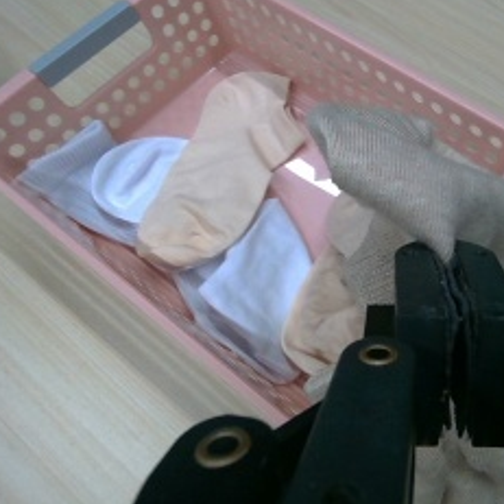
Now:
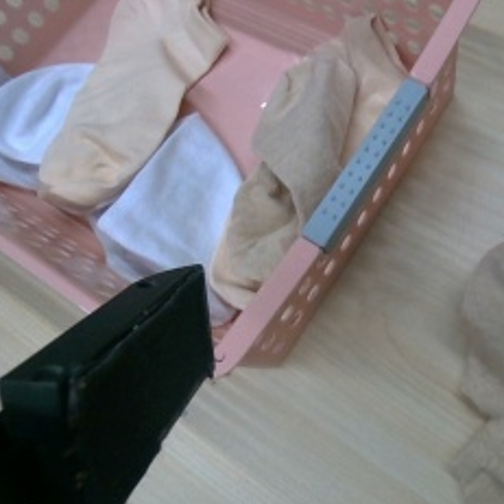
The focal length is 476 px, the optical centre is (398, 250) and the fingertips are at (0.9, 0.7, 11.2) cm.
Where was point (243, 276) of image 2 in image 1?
[312, 345]
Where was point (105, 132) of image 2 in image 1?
[203, 206]
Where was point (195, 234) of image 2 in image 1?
[270, 304]
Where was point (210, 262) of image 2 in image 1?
[282, 330]
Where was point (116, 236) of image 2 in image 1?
[214, 302]
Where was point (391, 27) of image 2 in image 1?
[452, 142]
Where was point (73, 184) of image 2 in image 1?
[169, 247]
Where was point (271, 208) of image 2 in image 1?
[342, 292]
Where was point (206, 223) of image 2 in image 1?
[279, 295]
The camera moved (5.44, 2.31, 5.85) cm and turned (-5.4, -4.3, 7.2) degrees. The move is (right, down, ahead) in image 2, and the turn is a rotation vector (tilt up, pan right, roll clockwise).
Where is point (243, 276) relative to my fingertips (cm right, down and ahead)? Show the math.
Match in image 1: (312, 345)
Lens distortion: small
Without the rotation = (312, 345) rotated by (5.4, 4.3, -7.2) degrees = (359, 306)
Shift in x = 359 - 243 = 116 px
Pixels from centre = 359 - 398 = -39 px
Depth = (focal length × move right - pixels from centre × move ahead) / shift = (476 × 5.44 - (-39) × 5.85) / 116 = (2589.44 - (-228.15)) / 116 = 2817.59 / 116 = 24.3 cm
Right of the camera = (x - centre x) × depth / focal length = (243 - 398) × 24.3 / 476 = -7.9 cm
Down from the camera = (y - centre y) × depth / focal length = (276 - 250) × 24.3 / 476 = 1.3 cm
From the fingertips = (right, down, depth) - fingertips = (-7.9, 1.3, 24.3) - (0.9, 0.7, 11.2) = (-8.8, 0.6, 13.1) cm
Is that point where the fingertips would close? no
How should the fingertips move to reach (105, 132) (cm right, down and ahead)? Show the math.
Match in image 1: (203, 206)
Lens distortion: small
Without the rotation = (203, 206) rotated by (5.4, 4.3, -7.2) degrees = (235, 185)
Shift in x = 235 - 105 = 130 px
Pixels from centre = 235 - 398 = -163 px
Depth = (focal length × move right - pixels from centre × move ahead) / shift = (476 × 5.44 - (-163) × 5.85) / 130 = (2589.44 - (-953.55)) / 130 = 3542.99 / 130 = 27.3 cm
Right of the camera ≈ -17.0 cm
Down from the camera ≈ -6.8 cm
From the fingertips = (right, down, depth) - fingertips = (-17.0, -6.8, 27.3) - (0.9, 0.7, 11.2) = (-17.9, -7.5, 16.1) cm
Is that point where the fingertips would close? no
